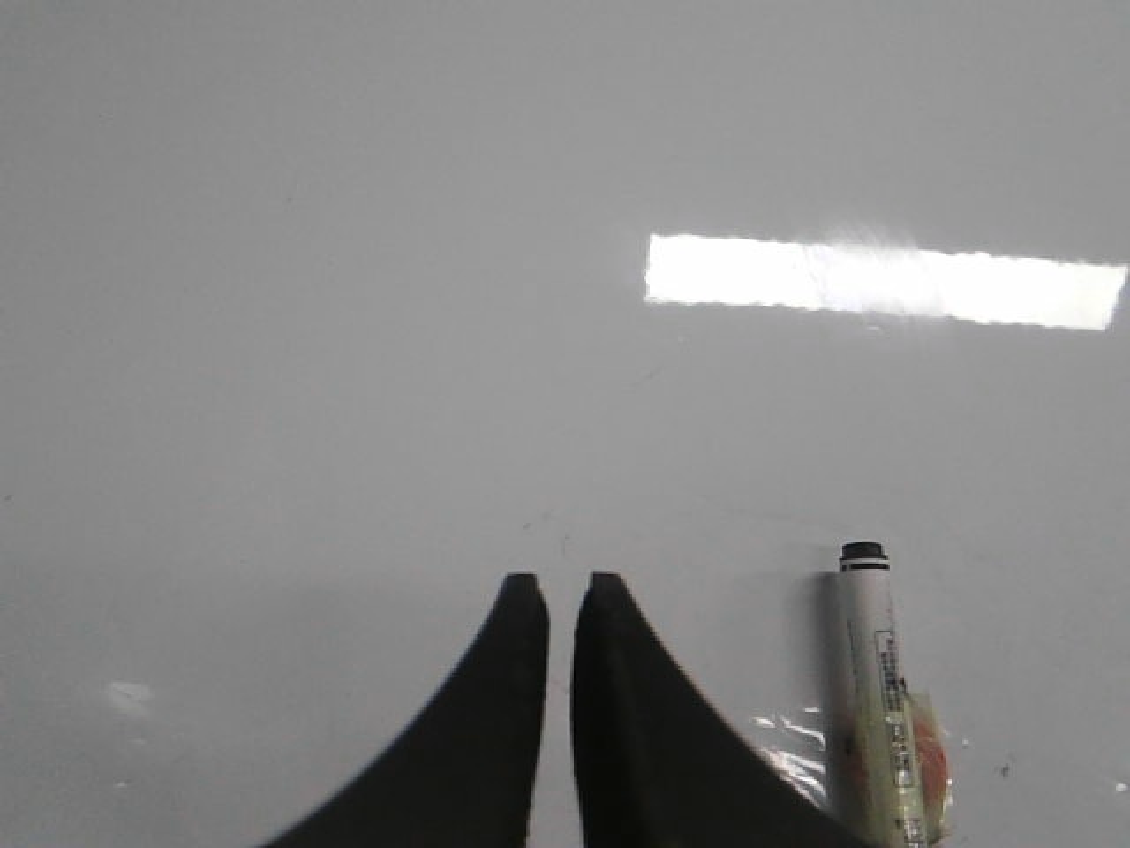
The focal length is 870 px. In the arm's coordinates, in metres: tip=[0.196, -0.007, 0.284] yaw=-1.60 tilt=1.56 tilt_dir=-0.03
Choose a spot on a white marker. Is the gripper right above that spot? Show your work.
White marker: at (885, 728)
Spot straight below the gripper: (563, 636)
Offset right in the picture ≈ 0.028 m
Offset up in the picture ≈ -0.033 m
Picture right, in the arm's axes = (cos(yaw), sin(yaw)) = (cos(-1.60), sin(-1.60)) = (-0.029, -1.000)
Picture up, in the arm's axes = (-sin(yaw), cos(yaw)) = (1.000, -0.029)
Move = offset right * picture right + offset up * picture up = 0.028 * (-0.029, -1.000) + (-0.033) * (1.000, -0.029) = (-0.034, -0.027) m
Goal = tip + move = (0.196, -0.007) + (-0.034, -0.027) = (0.162, -0.034) m
Length of the move = sqrt((-0.034)^2 + (-0.027)^2) = 0.043 m
Lined up (within 0.02 m)? 0.043 >= 0.02, so no
